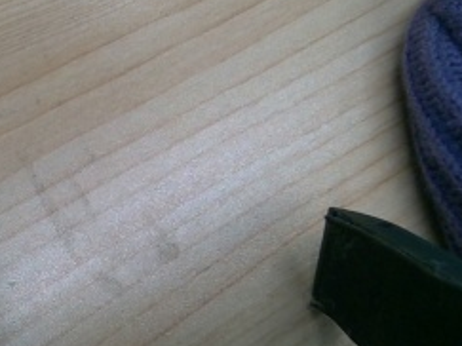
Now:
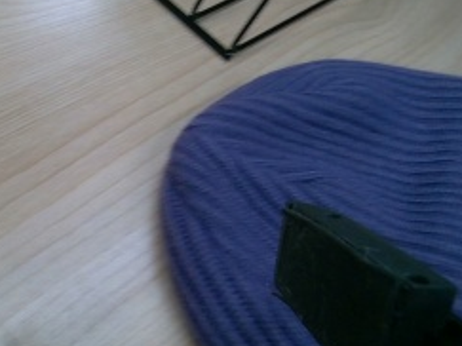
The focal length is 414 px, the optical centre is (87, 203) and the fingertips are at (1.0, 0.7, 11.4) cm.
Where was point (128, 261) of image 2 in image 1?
[345, 146]
